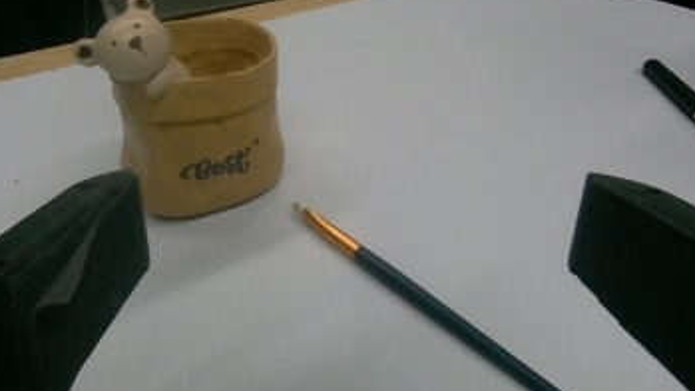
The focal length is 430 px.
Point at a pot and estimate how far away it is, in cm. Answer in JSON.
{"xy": [202, 134], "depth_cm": 18.8}
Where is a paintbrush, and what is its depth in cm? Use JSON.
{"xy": [431, 306], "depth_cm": 17.6}
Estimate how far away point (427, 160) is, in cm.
25.4
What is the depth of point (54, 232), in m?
0.06
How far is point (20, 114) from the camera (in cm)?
29.3
